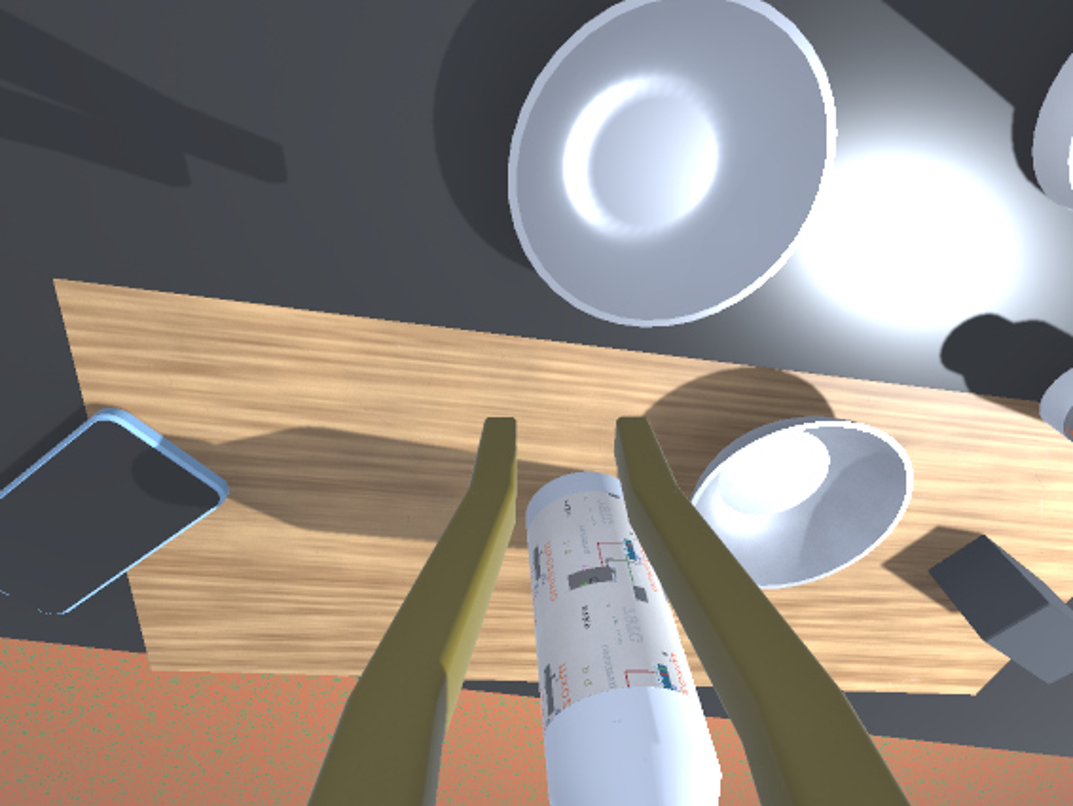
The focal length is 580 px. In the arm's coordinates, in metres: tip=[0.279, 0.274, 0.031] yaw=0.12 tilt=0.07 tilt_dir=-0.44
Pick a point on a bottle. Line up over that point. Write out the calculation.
Bottle: at (611, 666)
Where the gripper would land: (533, 271)
Error right in the picture ~ 0.021 m
Error up in the picture ~ -0.114 m
Picture right, in the arm's axes = (cos(yaw), sin(yaw)) = (cos(0.12), sin(0.12)) = (0.993, 0.120)
Picture up, in the arm's axes = (-sin(yaw), cos(yaw)) = (-0.120, 0.993)
Move = error right * picture right + error up * picture up = 0.021 * (0.993, 0.120) + (-0.114) * (-0.120, 0.993) = (0.035, -0.111) m
Target = tip + move = (0.279, 0.274) + (0.035, -0.111) = (0.314, 0.163) m
Length of the move = sqrt(0.035**2 + (-0.111)**2) = 0.116 m
Already lined up (within 0.02 m)? 0.116 >= 0.02, so no
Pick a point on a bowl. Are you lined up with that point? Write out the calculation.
Bowl: at (672, 156)
Where the gripper would land: (533, 271)
Error right in the picture ~ 0.053 m
Error up in the picture ~ 0.047 m
Picture right, in the arm's axes = (cos(yaw), sin(yaw)) = (cos(0.12), sin(0.12)) = (0.993, 0.120)
Picture up, in the arm's axes = (-sin(yaw), cos(yaw)) = (-0.120, 0.993)
Move = error right * picture right + error up * picture up = 0.053 * (0.993, 0.120) + 0.047 * (-0.120, 0.993) = (0.047, 0.053) m
Target = tip + move = (0.279, 0.274) + (0.047, 0.053) = (0.326, 0.327) m
Length of the move = sqrt(0.047**2 + 0.053**2) = 0.071 m
Lined up (within 0.02 m)? 0.071 >= 0.02, so no
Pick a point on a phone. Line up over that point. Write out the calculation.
Phone: at (84, 514)
Where the gripper would land: (533, 271)
Error right in the picture ~ -0.222 m
Error up in the picture ~ -0.119 m
Picture right, in the arm's axes = (cos(yaw), sin(yaw)) = (cos(0.12), sin(0.12)) = (0.993, 0.120)
Picture up, in the arm's axes = (-sin(yaw), cos(yaw)) = (-0.120, 0.993)
Move = error right * picture right + error up * picture up = -0.222 * (0.993, 0.120) + (-0.119) * (-0.120, 0.993) = (-0.206, -0.145) m
Target = tip + move = (0.279, 0.274) + (-0.206, -0.145) = (0.073, 0.129) m
Length of the move = sqrt((-0.206)**2 + (-0.145)**2) = 0.252 m
Already lined up (within 0.02 m)? 0.252 >= 0.02, so no
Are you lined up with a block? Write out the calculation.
Block: at (1017, 611)
Where the gripper would land: (533, 271)
Error right in the picture ~ 0.269 m
Error up in the picture ~ -0.192 m
Picture right, in the arm's axes = (cos(yaw), sin(yaw)) = (cos(0.12), sin(0.12)) = (0.993, 0.120)
Picture up, in the arm's axes = (-sin(yaw), cos(yaw)) = (-0.120, 0.993)
Move = error right * picture right + error up * picture up = 0.269 * (0.993, 0.120) + (-0.192) * (-0.120, 0.993) = (0.290, -0.158) m
Target = tip + move = (0.279, 0.274) + (0.290, -0.158) = (0.569, 0.116) m
Length of the move = sqrt(0.290**2 + (-0.158)**2) = 0.330 m
Lined up (within 0.02 m)? 0.330 >= 0.02, so no
